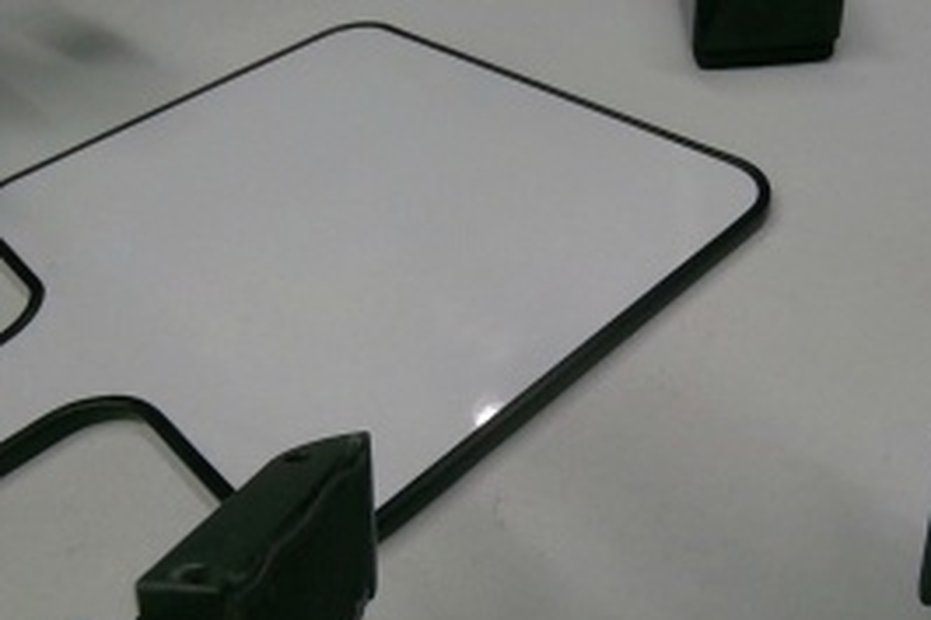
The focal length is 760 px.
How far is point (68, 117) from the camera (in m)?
0.282
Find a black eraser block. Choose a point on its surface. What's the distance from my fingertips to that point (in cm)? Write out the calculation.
Where the fingertips would meet: pixel (632, 464), depth ≈ 11.2 cm
Black eraser block: pixel (747, 36), depth ≈ 25.3 cm
Forward = object depth − fingertip depth = 25.3 − 11.2 = 14.1 cm
Right of the fingertips ≈ 5.0 cm
Down from the fingertips ≈ -13.5 cm
Distance = √(forward² + right² + down²) = √(14.1² + 5.0² + (-13.5)²) = 20.2 cm
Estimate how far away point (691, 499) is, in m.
0.149
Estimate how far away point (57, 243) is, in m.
0.223
